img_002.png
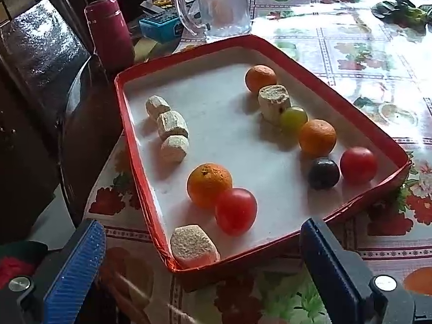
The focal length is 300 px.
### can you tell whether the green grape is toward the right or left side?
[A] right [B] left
[A]

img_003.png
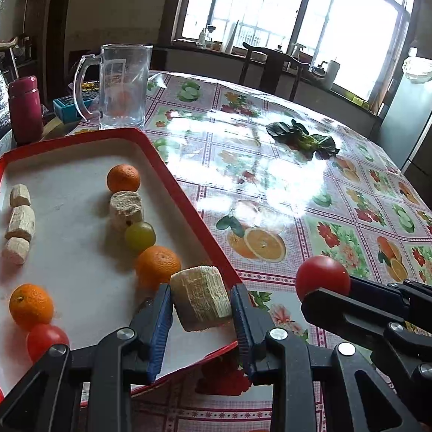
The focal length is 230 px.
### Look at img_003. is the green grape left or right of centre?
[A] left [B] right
[A]

